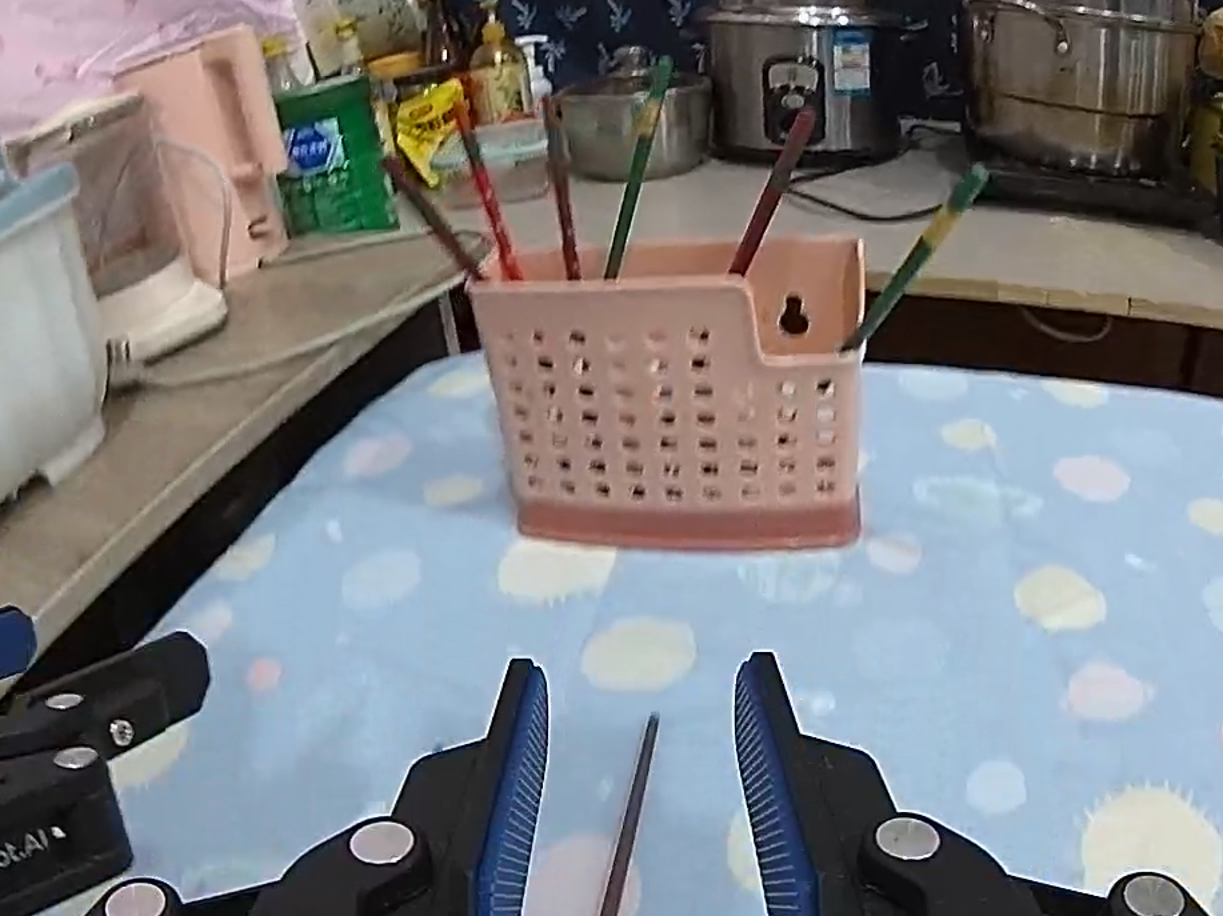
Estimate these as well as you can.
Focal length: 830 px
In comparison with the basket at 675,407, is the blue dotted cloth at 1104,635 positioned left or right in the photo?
right
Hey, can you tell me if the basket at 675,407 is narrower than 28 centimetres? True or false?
true
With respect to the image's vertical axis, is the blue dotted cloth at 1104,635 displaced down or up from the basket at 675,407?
down
